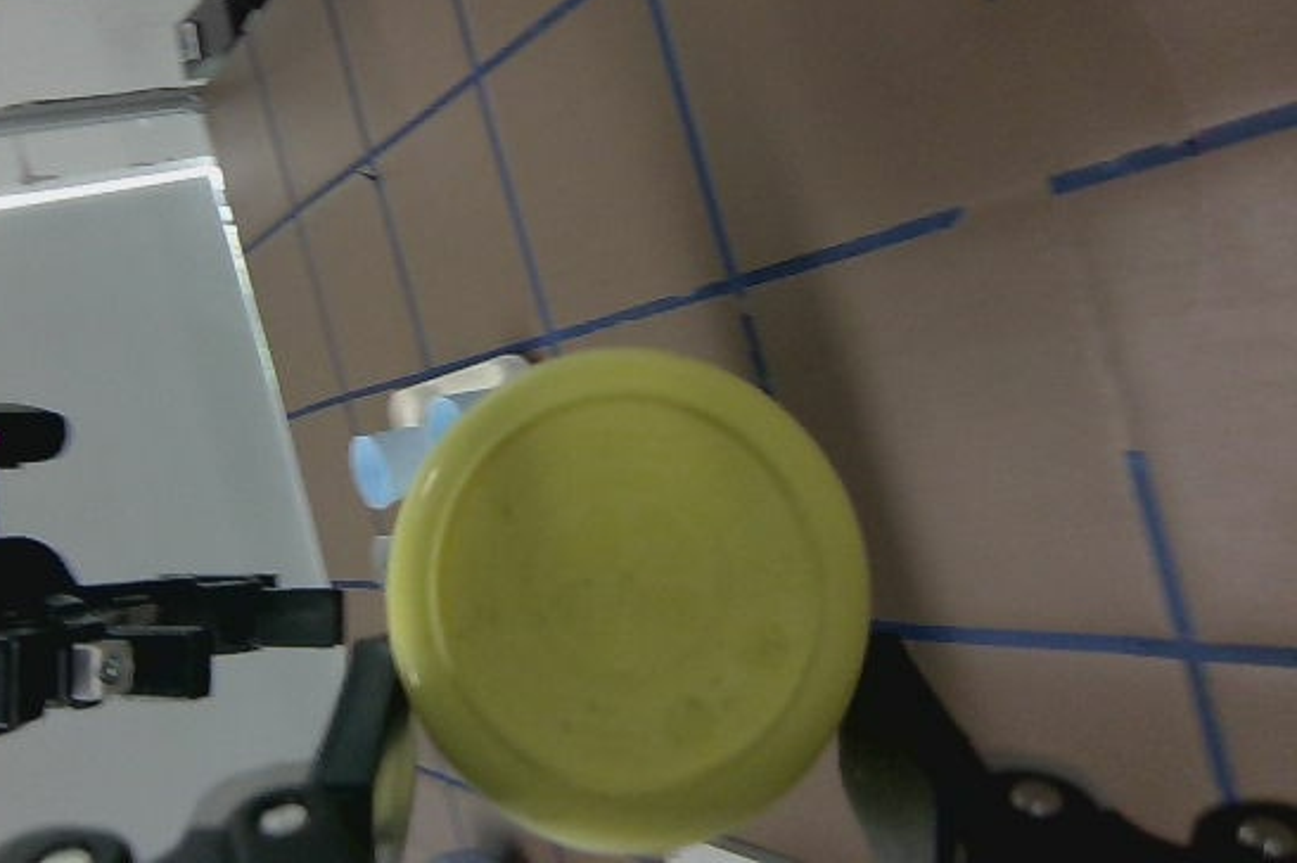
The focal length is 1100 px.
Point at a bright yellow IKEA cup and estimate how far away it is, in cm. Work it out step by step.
Location: (629, 579)
Endpoints: (458, 427), (803, 772)
Apparent size = sqrt((803 - 458)**2 + (772 - 427)**2) = 488 px
Real size ~ 5.8 cm
Distance from the camera = focal length * real size / apparent size = 1100 * 5.8 / 488 = 13.1 cm
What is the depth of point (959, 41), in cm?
57.5
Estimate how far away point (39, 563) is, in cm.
42.2
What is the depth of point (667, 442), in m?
0.136
